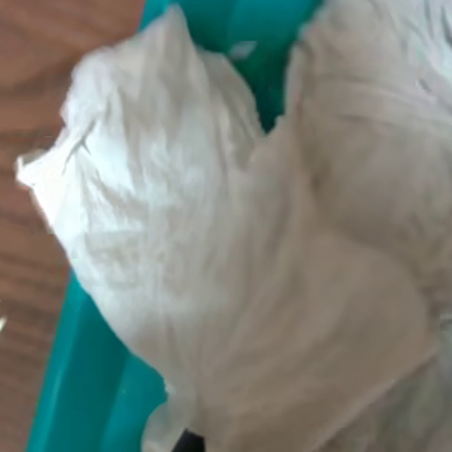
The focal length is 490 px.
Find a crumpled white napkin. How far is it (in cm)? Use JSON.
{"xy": [343, 278], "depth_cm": 10.3}
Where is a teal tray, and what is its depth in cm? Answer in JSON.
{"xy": [64, 431], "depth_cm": 13.6}
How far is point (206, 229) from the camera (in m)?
0.107
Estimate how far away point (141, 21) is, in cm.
11.6
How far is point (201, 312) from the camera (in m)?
0.105
